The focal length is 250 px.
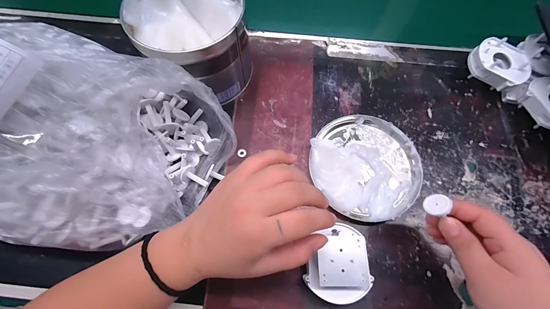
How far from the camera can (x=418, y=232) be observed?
0.279m

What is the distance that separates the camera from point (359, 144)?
320 mm

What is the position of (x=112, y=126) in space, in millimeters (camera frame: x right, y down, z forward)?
(-157, -27, 244)

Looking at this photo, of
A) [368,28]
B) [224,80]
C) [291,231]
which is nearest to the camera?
[291,231]

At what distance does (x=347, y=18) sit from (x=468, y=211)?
80.7 centimetres

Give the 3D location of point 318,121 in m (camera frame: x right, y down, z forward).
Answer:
(0.057, -0.043, 0.329)

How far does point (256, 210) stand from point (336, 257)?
0.104 m

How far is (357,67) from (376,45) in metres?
0.053

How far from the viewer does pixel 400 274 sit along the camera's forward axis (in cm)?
26.4

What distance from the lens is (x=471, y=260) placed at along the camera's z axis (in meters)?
0.202

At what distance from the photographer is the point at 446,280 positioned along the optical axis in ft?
0.858

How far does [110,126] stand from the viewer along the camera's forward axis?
0.243 metres

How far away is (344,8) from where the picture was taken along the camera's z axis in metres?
0.808

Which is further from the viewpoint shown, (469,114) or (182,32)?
(469,114)

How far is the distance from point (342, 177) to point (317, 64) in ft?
0.577

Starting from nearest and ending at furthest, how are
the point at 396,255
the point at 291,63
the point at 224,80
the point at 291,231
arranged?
the point at 291,231, the point at 396,255, the point at 224,80, the point at 291,63

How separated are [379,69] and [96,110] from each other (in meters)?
0.350

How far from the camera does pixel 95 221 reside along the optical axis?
24.2cm

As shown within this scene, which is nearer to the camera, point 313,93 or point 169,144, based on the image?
point 169,144

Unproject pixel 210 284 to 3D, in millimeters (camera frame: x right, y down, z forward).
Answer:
(-67, 134, 261)

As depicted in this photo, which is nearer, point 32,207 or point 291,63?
point 32,207

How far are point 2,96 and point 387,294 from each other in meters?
0.380

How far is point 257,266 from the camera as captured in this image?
18.9 centimetres
